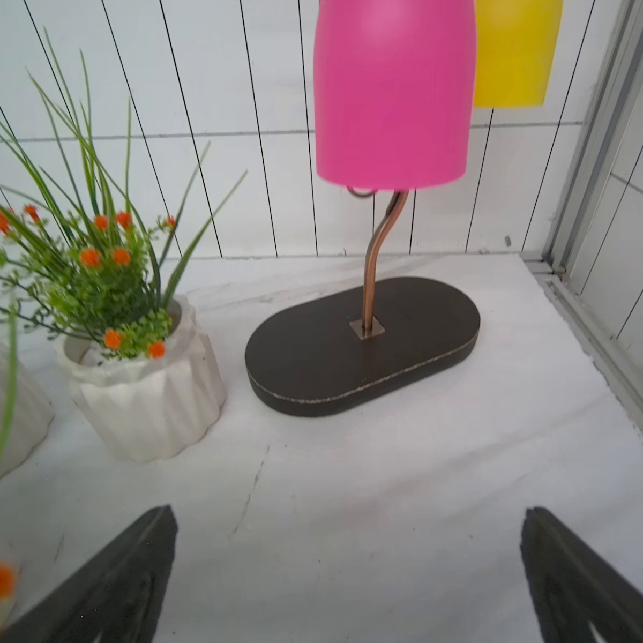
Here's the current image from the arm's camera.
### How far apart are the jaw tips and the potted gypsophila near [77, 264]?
I estimate 6.4in.

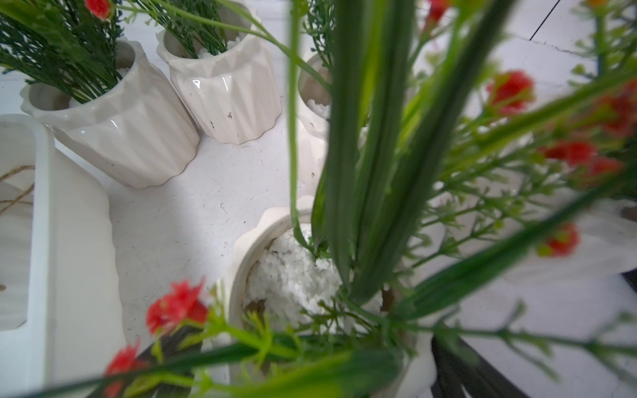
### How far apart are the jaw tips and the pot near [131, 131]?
I estimate 7.1in.

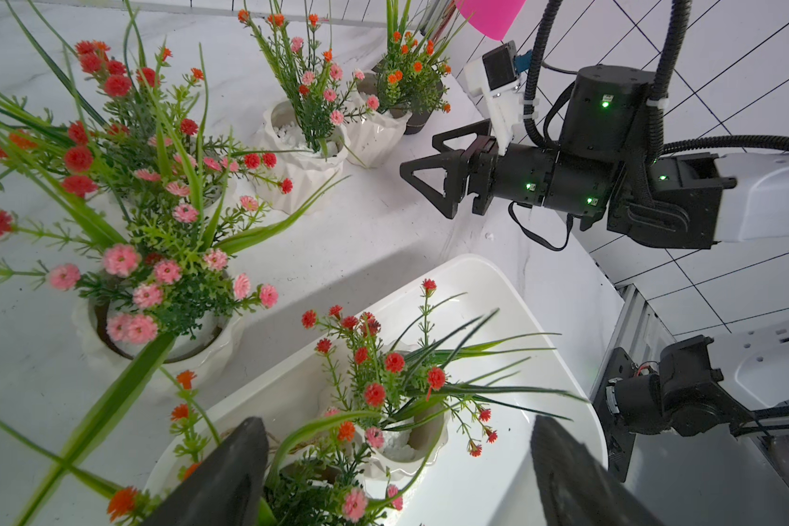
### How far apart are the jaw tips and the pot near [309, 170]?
I estimate 9.9in.

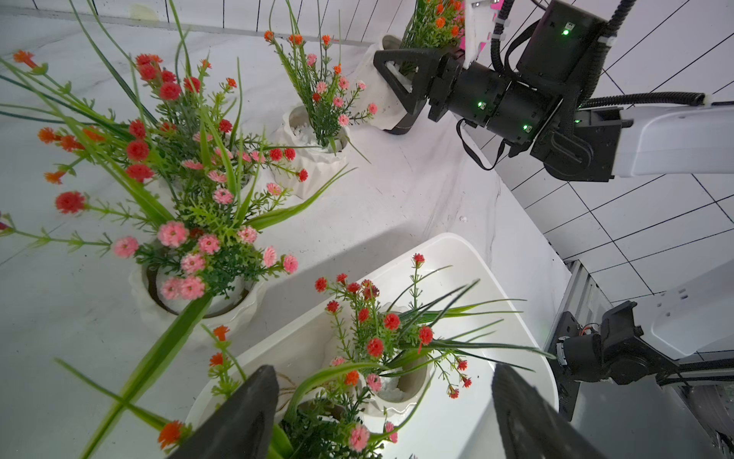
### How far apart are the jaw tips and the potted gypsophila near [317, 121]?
I estimate 10.0in.

